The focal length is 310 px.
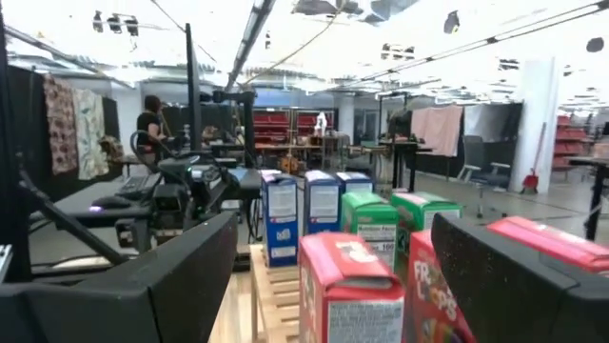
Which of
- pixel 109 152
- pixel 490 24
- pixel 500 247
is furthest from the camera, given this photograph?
pixel 109 152

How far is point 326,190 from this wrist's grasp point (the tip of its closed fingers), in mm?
307

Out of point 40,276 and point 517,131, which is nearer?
point 40,276

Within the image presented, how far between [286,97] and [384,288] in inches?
170.14

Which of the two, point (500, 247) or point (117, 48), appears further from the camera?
point (117, 48)

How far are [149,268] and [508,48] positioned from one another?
16.023ft

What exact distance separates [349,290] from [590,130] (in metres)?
5.652

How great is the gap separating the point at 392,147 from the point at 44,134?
355.5 centimetres

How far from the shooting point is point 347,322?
14.5 centimetres

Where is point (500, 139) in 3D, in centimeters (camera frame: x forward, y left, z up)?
(415.1, -260.1, 46.2)

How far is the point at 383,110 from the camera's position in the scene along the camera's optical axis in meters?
4.385

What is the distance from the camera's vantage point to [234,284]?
0.762 meters

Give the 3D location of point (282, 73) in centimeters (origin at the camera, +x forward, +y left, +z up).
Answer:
(421.5, 32.9, 135.6)

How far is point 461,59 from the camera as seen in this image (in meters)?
4.219

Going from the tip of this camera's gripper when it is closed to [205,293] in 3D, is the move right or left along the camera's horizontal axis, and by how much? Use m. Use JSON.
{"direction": "left", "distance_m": 0.040}

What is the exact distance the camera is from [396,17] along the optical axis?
349.9 centimetres

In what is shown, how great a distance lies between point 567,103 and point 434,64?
1898mm

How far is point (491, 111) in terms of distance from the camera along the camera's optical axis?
4.171 meters

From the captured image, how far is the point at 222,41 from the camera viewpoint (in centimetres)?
362.6

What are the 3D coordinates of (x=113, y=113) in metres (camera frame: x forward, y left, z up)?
(4.434, 2.768, 0.863)

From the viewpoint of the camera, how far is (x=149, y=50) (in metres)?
4.113

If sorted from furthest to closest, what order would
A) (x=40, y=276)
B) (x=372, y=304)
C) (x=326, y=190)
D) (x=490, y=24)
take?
(x=490, y=24) → (x=40, y=276) → (x=326, y=190) → (x=372, y=304)

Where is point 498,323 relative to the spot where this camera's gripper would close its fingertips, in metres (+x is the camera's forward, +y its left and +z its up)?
(-0.030, -0.039, -0.020)

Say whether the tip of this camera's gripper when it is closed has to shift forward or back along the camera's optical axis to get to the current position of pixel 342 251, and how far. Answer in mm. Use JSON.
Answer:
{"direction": "forward", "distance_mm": 69}

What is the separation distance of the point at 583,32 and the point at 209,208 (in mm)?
4625

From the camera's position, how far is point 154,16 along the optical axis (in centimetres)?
352.2
